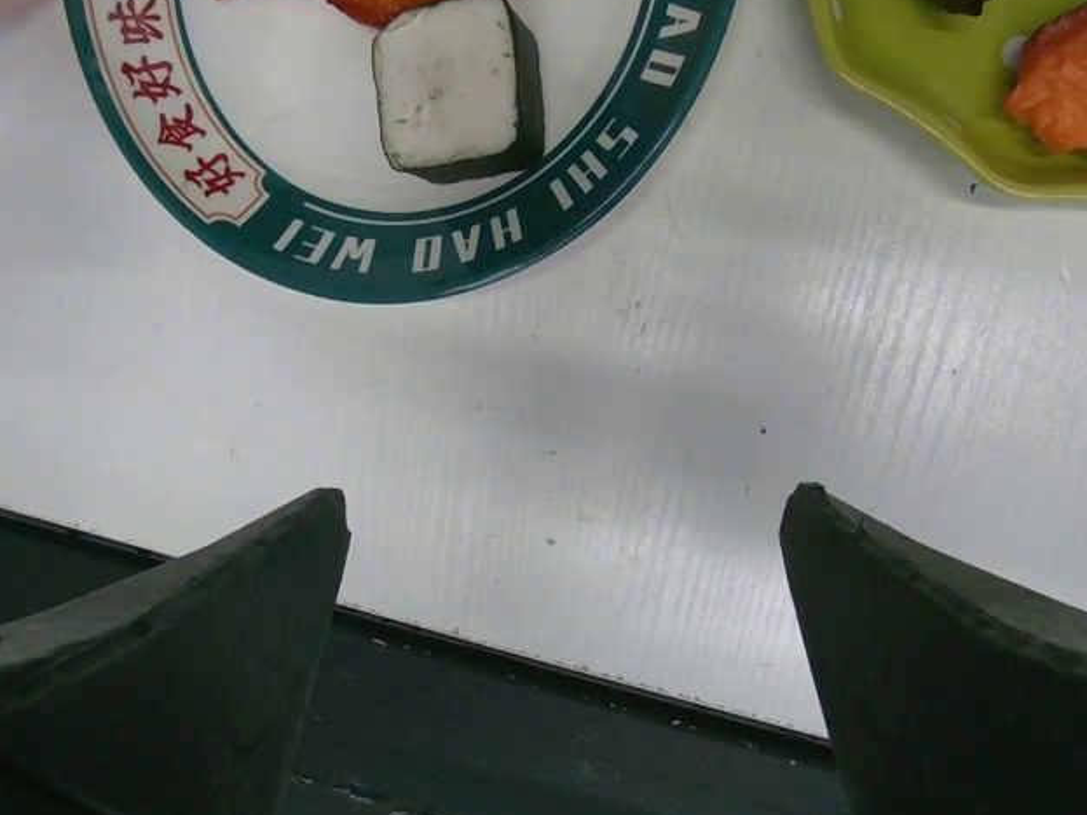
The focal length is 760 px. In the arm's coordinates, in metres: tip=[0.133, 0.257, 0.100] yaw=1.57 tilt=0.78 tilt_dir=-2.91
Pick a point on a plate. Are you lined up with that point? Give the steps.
Plate: pixel (229, 82)
Spot straight below the gripper: (630, 438)
Error right in the image: about -0.124 m
Error up in the image: about 0.111 m
Image right, in the arm's axes = (cos(yaw), sin(yaw)) = (cos(1.57), sin(1.57)) = (0.001, 1.000)
Image up, in the arm's axes = (-sin(yaw), cos(yaw)) = (-1.000, 0.001)
Move = error right * image right + error up * image up = -0.124 * (0.001, 1.000) + 0.111 * (-1.000, 0.001) = (-0.111, -0.124) m
Target = tip + move = (0.133, 0.257) + (-0.111, -0.124) = (0.022, 0.133) m
Distance to move = sqrt((-0.111)^2 + (-0.124)^2) = 0.166 m
Lined up (within 0.02 m)? 0.166 >= 0.02, so no
